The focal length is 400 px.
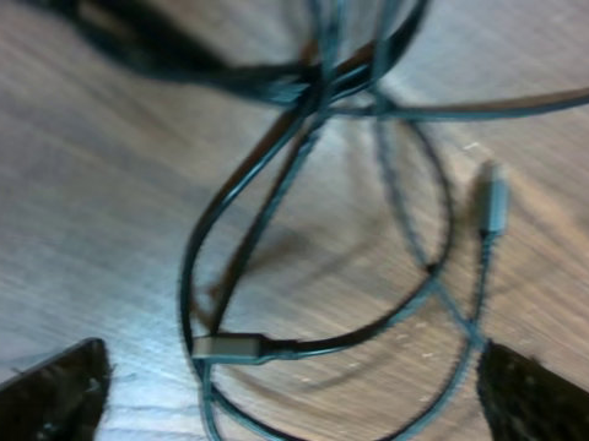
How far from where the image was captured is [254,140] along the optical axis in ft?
0.500

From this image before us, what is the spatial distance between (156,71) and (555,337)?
0.233 metres

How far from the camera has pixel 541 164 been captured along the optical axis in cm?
17.6

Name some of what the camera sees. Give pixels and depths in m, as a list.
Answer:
- silver-tipped connector (232, 349): 0.171 m

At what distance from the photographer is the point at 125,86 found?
0.139m

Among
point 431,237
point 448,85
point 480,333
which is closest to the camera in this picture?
point 448,85

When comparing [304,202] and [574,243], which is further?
[574,243]

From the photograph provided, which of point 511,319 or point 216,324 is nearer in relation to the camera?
point 216,324

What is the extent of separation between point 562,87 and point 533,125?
1.9 centimetres

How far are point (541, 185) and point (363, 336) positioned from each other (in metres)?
0.108

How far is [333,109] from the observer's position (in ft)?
0.501

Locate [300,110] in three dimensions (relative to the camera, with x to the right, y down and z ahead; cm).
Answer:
(0.2, -4.1, 15.1)

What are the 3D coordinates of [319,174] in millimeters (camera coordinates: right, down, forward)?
(10, -18, 161)

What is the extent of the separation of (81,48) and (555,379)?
0.160 metres

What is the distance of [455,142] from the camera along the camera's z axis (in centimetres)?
16.6

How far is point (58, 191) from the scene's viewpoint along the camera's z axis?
0.147 metres

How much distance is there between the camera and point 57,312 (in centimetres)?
16.3

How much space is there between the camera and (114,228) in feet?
0.509
